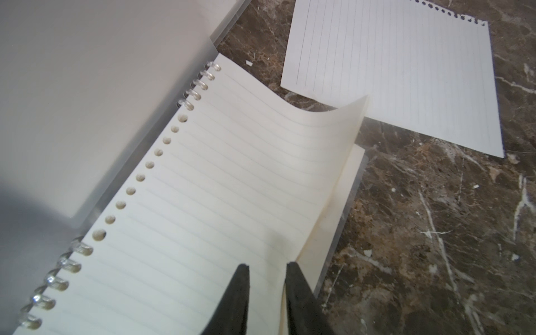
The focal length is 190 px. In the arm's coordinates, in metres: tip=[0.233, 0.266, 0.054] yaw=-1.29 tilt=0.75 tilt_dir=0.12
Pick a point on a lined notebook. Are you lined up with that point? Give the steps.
Lined notebook: at (224, 196)
Spot straight below the gripper: (259, 259)
Error right in the picture ≈ -0.028 m
Error up in the picture ≈ 0.040 m
Picture right, in the arm's axes = (cos(yaw), sin(yaw)) = (cos(-1.29), sin(-1.29)) = (0.277, -0.961)
Picture up, in the arm's axes = (-sin(yaw), cos(yaw)) = (0.961, 0.277)
Move = error right × picture right + error up × picture up = -0.028 × (0.277, -0.961) + 0.040 × (0.961, 0.277) = (0.031, 0.038) m
Target = tip + move = (0.233, 0.266) + (0.031, 0.038) = (0.264, 0.304) m
Length of the move = √(0.031² + 0.038²) = 0.049 m
Lined up (within 0.02 m)? 0.049 ≥ 0.02, so no
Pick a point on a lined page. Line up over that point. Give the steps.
Lined page: at (402, 51)
Spot straight below the gripper: (259, 259)
Error right in the picture ≈ 0.154 m
Error up in the picture ≈ 0.196 m
Picture right, in the arm's axes = (cos(yaw), sin(yaw)) = (cos(-1.29), sin(-1.29)) = (0.277, -0.961)
Picture up, in the arm's axes = (-sin(yaw), cos(yaw)) = (0.961, 0.277)
Move = error right × picture right + error up × picture up = 0.154 × (0.277, -0.961) + 0.196 × (0.961, 0.277) = (0.231, -0.094) m
Target = tip + move = (0.233, 0.266) + (0.231, -0.094) = (0.464, 0.172) m
Length of the move = √(0.231² + (-0.094)²) = 0.249 m
Lined up to begin with (within 0.02 m)? 0.249 ≥ 0.02, so no
